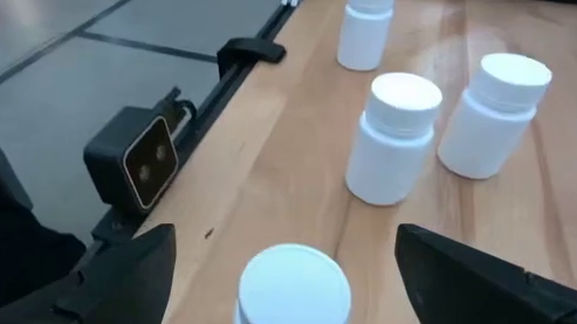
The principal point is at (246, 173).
where is the bottle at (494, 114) relative to the camera? answer as x, y, z in millimeters, using x right, y down, z forward. Answer: (139, -34, 210)
